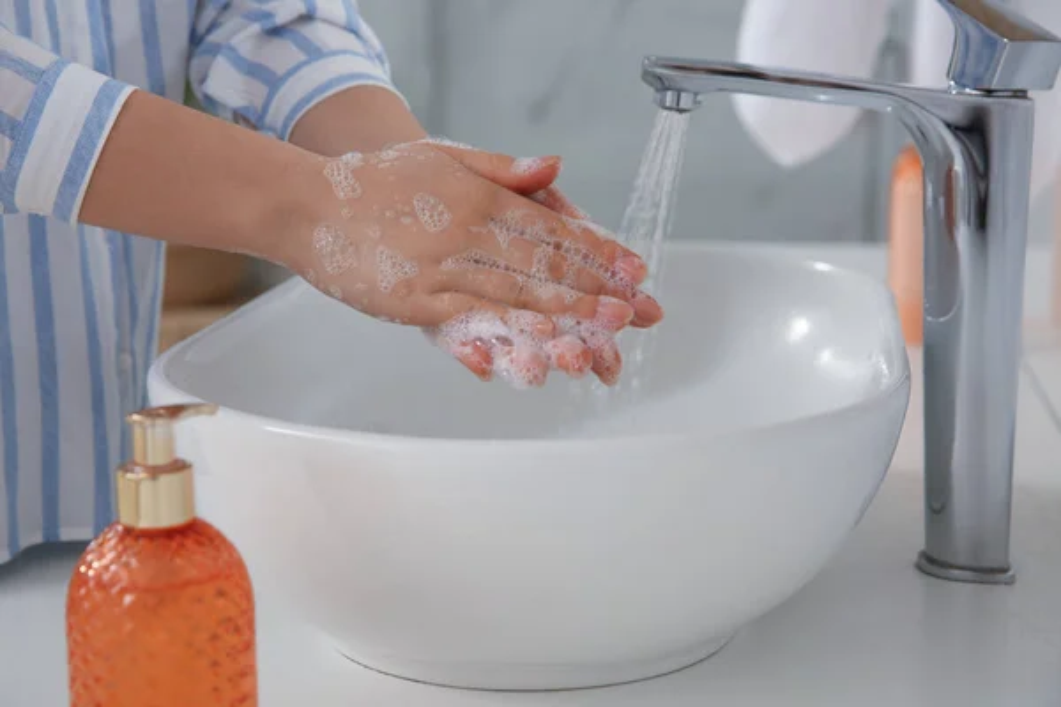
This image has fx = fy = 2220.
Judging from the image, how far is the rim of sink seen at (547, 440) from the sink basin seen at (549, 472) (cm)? 3.6 centimetres
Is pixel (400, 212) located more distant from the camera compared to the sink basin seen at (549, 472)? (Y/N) Y
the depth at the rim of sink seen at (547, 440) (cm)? 109.1 centimetres
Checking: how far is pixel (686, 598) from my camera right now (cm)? 111.5 centimetres
